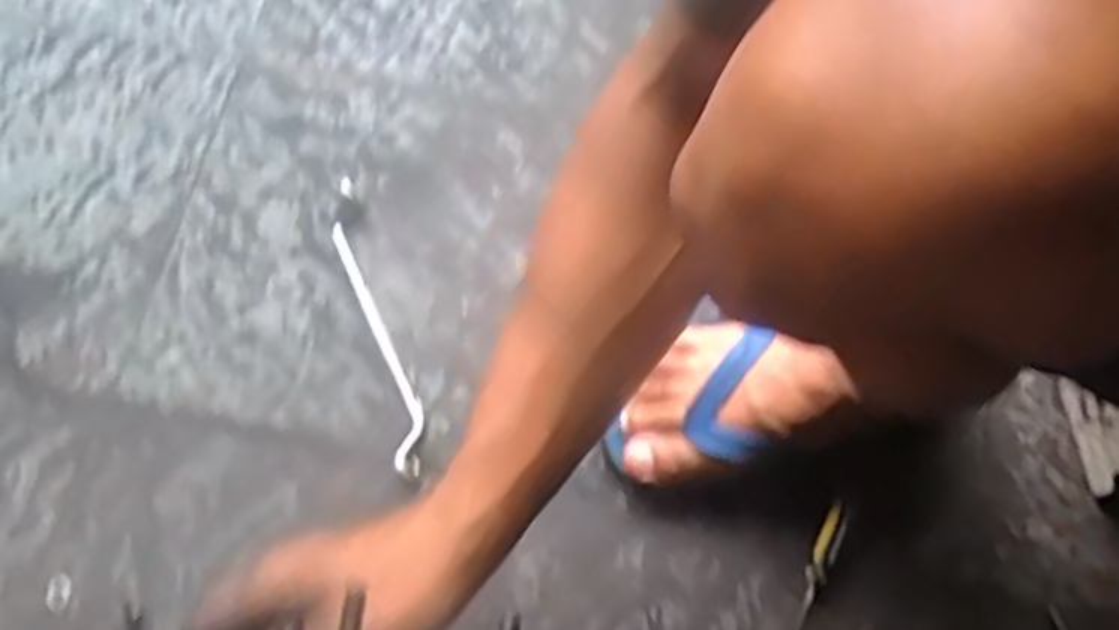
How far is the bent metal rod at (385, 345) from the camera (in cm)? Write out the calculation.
Edge pixels: (340, 186), (419, 478)
Actual span ≈ 21.6 cm
Apparent span = sqrt((419 - 340)^2 + (478 - 186)^2) = 302 px
Focal length ≈ 930 px
Distance = focal length * actual span / apparent span = 930 * 21.6 / 302 = 66.5 cm
